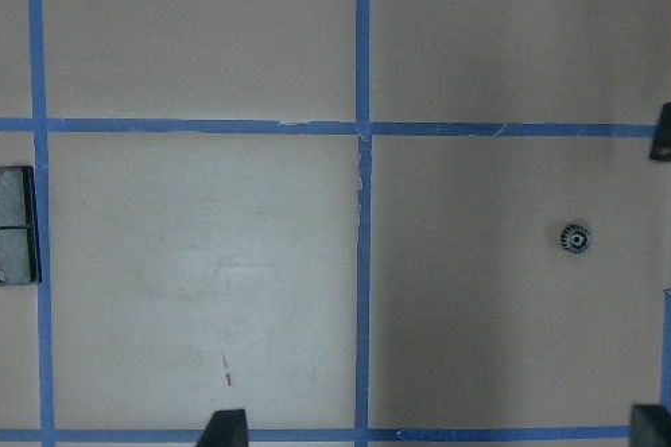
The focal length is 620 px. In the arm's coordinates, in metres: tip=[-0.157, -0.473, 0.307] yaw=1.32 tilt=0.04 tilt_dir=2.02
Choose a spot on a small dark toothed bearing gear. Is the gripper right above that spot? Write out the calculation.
Small dark toothed bearing gear: at (576, 240)
Going straight down, the gripper lands at: (389, 238)
Offset right in the picture ≈ 0.143 m
Offset up in the picture ≈ -0.004 m
Picture right, in the arm's axes = (cos(yaw), sin(yaw)) = (cos(1.32), sin(1.32)) = (0.248, 0.969)
Picture up, in the arm's axes = (-sin(yaw), cos(yaw)) = (-0.969, 0.248)
Move = offset right × picture right + offset up × picture up = 0.143 × (0.248, 0.969) + (-0.004) × (-0.969, 0.248) = (0.039, 0.138) m
Goal = tip + move = (-0.157, -0.473) + (0.039, 0.138) = (-0.118, -0.335) m
Length of the move = √(0.039² + 0.138²) = 0.143 m
Lined up (within 0.02 m)? 0.143 ≥ 0.02, so no
